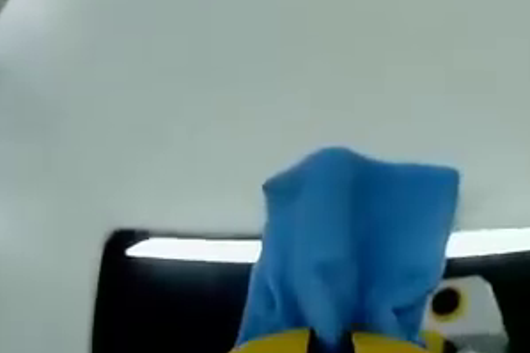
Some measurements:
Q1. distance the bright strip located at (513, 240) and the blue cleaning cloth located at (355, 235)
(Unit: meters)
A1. 0.06 meters

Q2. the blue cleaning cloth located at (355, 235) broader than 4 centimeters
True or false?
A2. True

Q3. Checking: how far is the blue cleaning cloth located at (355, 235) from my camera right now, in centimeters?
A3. 12 centimeters

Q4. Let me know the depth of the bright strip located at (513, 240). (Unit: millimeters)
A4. 121 millimeters

